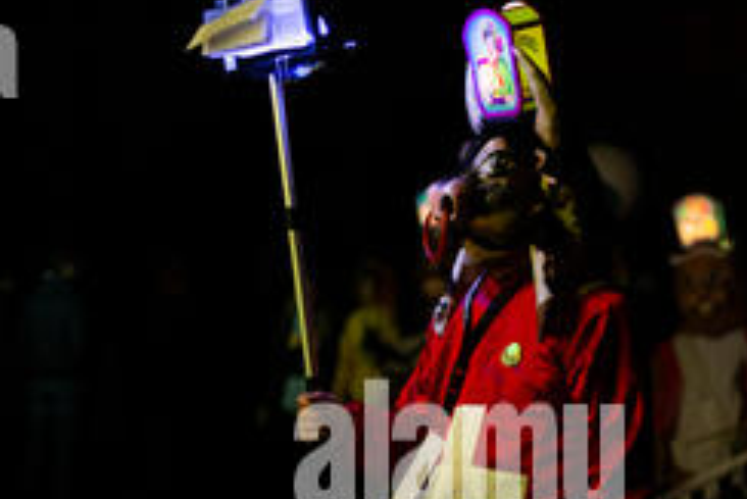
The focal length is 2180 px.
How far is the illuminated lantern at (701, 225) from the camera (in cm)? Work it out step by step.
Opposite edges: (673, 221), (726, 222)
Physical span: about 24.4 cm
Apparent span = sqrt((726 - 673)^2 + (222 - 221)^2) = 53 px
Depth = focal length * physical span / apparent span = 2180 * 24.4 / 53 = 1003.6 cm
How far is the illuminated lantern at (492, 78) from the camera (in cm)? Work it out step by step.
Opposite edges: (477, 9), (499, 125)
Physical span: about 27.5 cm
Apparent span = sqrt((499 - 477)^2 + (125 - 9)^2) = 118 px
Depth = focal length * physical span / apparent span = 2180 * 27.5 / 118 = 508.1 cm
